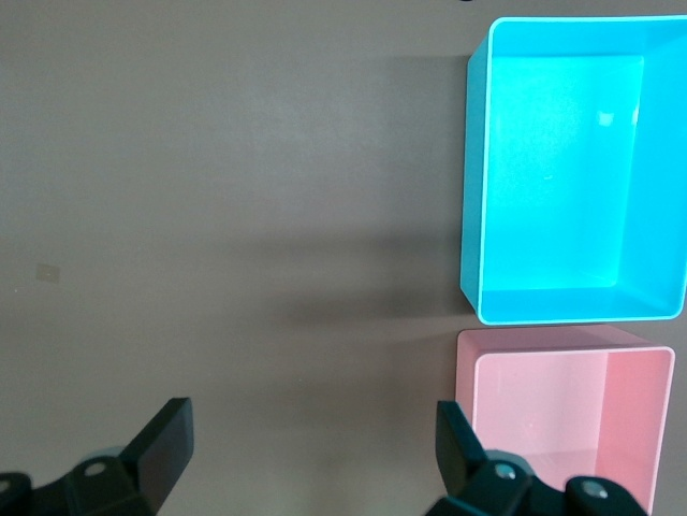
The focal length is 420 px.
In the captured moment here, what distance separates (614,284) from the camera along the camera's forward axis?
0.573 metres

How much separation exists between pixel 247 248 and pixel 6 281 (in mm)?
322

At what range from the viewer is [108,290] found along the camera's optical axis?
1.807 feet

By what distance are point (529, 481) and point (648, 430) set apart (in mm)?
573

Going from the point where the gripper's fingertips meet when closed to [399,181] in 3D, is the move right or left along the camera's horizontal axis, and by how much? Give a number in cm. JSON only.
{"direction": "right", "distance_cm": 8.0}

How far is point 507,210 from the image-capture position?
0.549m

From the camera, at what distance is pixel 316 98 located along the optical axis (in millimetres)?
512

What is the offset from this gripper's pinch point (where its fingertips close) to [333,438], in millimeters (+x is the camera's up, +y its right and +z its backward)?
(-200, -8, -439)

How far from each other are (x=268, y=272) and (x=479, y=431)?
38.6 centimetres

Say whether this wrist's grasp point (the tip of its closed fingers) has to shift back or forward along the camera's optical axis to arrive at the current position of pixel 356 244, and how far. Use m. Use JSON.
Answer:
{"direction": "forward", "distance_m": 0.385}

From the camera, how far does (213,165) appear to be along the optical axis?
0.523 meters

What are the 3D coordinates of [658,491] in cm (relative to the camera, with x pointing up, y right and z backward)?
(-35.5, 47.8, -63.2)

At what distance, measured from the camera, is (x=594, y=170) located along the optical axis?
1.780ft

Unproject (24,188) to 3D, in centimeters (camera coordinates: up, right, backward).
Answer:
(9.0, -40.9, -52.2)

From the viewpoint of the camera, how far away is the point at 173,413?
135mm

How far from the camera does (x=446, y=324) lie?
574 mm

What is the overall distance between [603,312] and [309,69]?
1.521 ft

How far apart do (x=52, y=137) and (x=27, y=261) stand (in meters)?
0.166

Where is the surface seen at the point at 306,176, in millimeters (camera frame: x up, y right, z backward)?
(105, -51, -530)

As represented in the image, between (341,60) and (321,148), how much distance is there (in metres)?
0.108

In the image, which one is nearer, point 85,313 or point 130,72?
point 130,72

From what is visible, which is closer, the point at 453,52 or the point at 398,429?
the point at 453,52

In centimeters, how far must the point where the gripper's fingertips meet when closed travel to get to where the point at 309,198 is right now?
39.8

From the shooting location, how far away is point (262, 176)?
0.528m

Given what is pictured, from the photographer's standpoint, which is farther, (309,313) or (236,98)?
(309,313)
